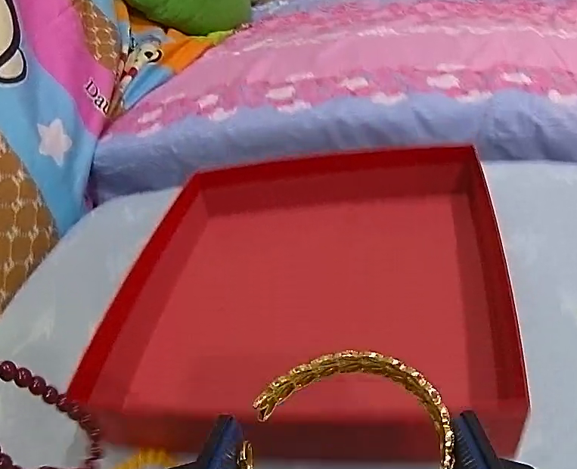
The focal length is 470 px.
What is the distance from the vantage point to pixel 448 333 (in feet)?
0.85

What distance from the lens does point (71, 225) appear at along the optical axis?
0.54 metres

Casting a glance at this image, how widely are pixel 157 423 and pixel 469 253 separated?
229mm

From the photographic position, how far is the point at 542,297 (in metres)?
0.26

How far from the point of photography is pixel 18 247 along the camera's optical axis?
0.45 metres

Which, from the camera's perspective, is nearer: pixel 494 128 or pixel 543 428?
pixel 543 428

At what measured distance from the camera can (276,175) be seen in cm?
38.9

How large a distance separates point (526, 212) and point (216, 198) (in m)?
0.26

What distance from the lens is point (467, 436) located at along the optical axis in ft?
0.32

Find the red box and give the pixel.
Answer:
(504, 316)

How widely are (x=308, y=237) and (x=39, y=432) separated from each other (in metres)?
0.25

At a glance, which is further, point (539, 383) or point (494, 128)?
point (494, 128)

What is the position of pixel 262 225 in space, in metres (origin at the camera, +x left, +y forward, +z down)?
(0.022, 0.397, -0.008)

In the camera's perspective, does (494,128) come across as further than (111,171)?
No

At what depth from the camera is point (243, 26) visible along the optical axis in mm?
966

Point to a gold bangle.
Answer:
(440, 414)

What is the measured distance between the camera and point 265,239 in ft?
1.25

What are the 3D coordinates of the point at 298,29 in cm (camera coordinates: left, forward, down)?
(-0.9, 85.0, -39.8)

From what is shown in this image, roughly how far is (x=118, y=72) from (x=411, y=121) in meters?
0.49
